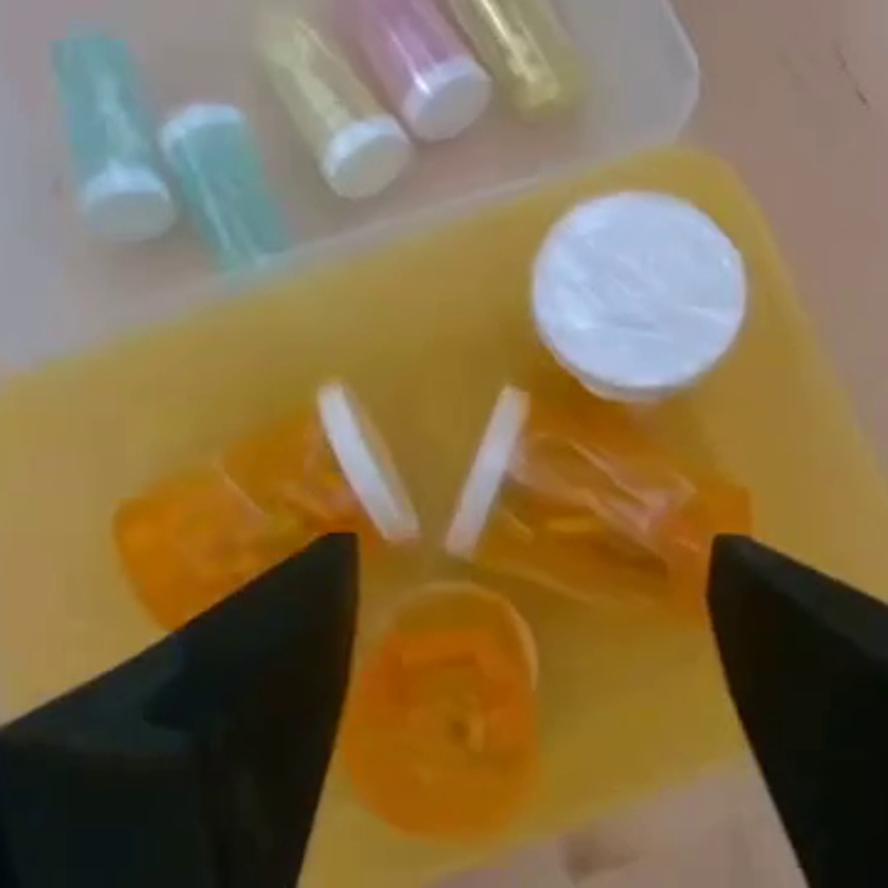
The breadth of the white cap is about 4.6 centimetres.
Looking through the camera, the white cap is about 17.2 centimetres away.
